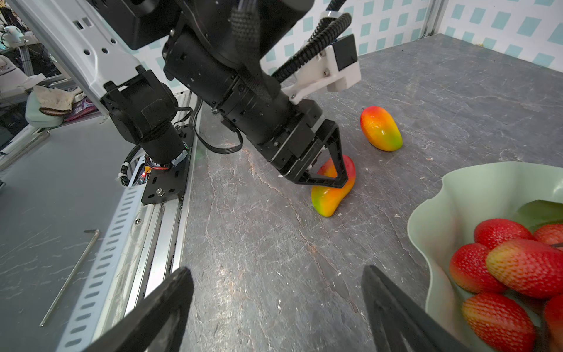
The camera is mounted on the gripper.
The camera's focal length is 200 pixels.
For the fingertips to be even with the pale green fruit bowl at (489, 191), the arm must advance 101 millimetres.
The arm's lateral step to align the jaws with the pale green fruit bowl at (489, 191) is 214 millimetres right.
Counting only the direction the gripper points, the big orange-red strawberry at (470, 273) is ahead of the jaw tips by 48 millimetres.
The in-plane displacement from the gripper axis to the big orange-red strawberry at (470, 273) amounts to 165 millimetres right and 62 millimetres down.
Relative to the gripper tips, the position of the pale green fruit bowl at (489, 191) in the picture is higher.
